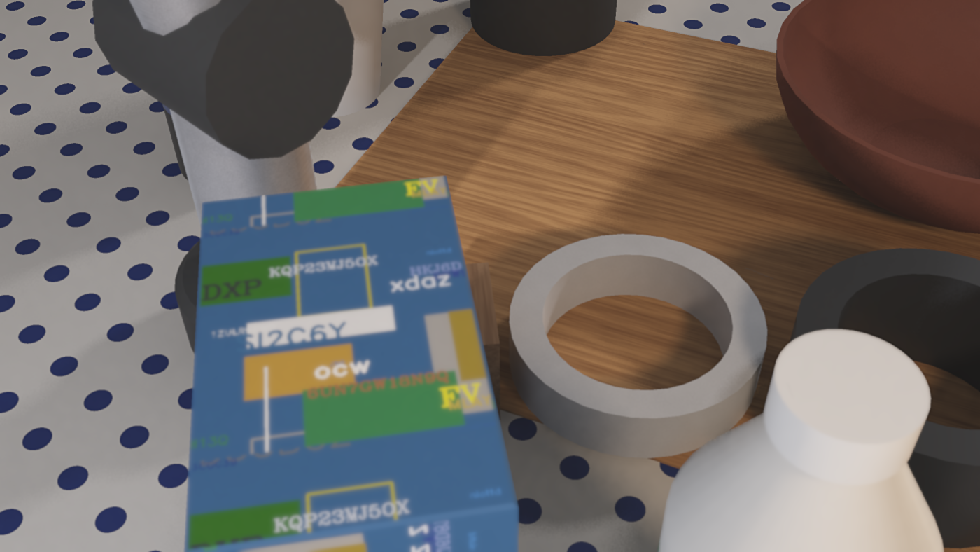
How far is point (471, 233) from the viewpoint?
503 mm

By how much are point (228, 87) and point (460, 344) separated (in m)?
0.153

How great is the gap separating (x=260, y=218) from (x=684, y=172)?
323 millimetres

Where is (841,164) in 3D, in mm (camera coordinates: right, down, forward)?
(155, -49, 470)

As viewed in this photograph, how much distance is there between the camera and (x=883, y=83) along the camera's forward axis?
22.41 inches

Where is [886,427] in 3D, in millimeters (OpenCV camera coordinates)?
(76, 29, 204)

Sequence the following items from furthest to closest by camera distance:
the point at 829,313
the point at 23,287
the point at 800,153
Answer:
the point at 800,153, the point at 23,287, the point at 829,313

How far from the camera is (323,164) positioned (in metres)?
0.546

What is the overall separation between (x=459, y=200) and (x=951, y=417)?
24.0 centimetres

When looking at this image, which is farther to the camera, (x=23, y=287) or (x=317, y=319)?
(x=23, y=287)

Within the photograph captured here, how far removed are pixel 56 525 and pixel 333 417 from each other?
9.07 inches

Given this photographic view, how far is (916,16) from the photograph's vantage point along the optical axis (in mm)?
570

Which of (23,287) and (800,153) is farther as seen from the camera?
(800,153)

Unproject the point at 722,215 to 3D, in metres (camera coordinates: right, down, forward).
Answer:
(0.111, -0.029, 0.511)

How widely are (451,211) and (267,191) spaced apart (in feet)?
0.490

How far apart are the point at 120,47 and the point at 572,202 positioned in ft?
0.771

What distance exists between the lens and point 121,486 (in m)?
0.402

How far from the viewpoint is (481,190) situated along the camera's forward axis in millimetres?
527

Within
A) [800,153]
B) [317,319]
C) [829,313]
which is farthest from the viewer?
[800,153]

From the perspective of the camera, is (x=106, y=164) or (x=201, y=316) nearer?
(x=201, y=316)

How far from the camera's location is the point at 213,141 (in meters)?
0.367

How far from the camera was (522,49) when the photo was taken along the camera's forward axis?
615 millimetres

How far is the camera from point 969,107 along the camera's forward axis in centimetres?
56.3
